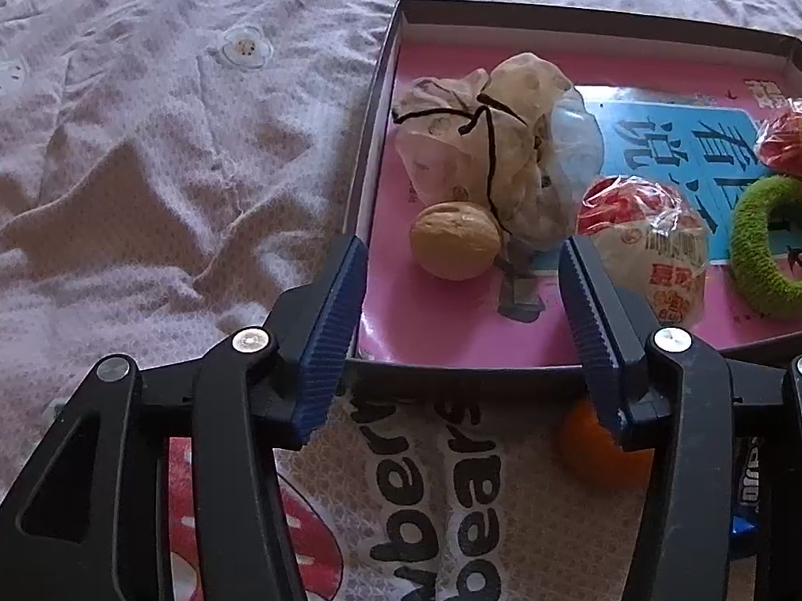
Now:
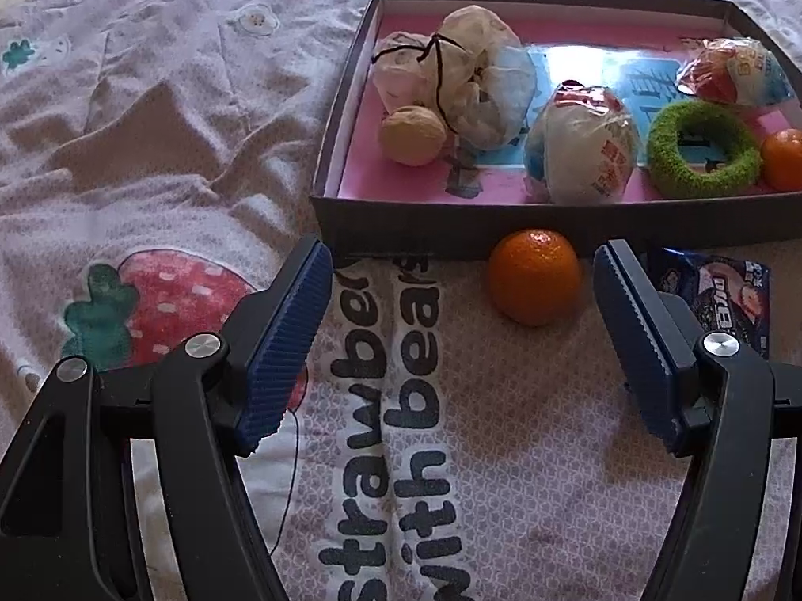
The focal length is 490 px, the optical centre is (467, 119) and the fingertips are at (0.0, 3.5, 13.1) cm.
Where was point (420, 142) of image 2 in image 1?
[468, 257]
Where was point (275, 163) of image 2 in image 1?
[273, 262]
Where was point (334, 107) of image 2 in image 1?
[351, 190]
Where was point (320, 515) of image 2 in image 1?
out of view
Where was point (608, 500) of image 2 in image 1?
out of view
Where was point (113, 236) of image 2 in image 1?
[77, 361]
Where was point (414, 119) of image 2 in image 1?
[461, 228]
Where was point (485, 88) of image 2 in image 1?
[545, 169]
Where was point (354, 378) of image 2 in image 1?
[400, 561]
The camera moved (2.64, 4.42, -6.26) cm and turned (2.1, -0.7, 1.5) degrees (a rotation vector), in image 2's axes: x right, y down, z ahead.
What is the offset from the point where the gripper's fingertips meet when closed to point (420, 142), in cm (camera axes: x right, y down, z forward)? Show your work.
Match in image 1: (468, 257)
Lens distortion: small
Corrected for the turn = (468, 257) rotated by (-2.1, 0.7, -1.5) degrees = (478, 276)
Parallax in y = 276 − 142 = 134 px
Pixels from centre = 276 − 119 = 157 px
Depth = (focal length × move down − pixels from centre × move ahead) ÷ parallax = (490 × 4.42 − 157 × (-6.26)) ÷ 134 = (2165.8 − (-982.82)) ÷ 134 = 3148.62 ÷ 134 = 23.5 cm
Right of the camera = (x − centre x) × depth ÷ focal length = (420 − 467) × 23.5 ÷ 490 = -2.3 cm
Down from the camera = (y − centre y) × depth ÷ focal length = (142 − 119) × 23.5 ÷ 490 = 1.1 cm
From the fingertips = (right, down, depth) − fingertips = (-2.3, 1.1, 23.5) − (0.0, 3.5, 13.1) = (-2.3, -2.4, 10.4) cm
Between the fingers? no
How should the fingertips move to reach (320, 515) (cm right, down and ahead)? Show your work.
Match in image 1: out of view, so can't triangulate
Depth ≈ 11.7 cm
Right of the camera ≈ -4.9 cm
Down from the camera ≈ 13.1 cm
From the fingertips = (right, down, depth) − fingertips = (-4.9, 13.1, 11.7) − (0.0, 3.5, 13.1) = (-4.9, 9.6, -1.4) cm
Between the fingers? no
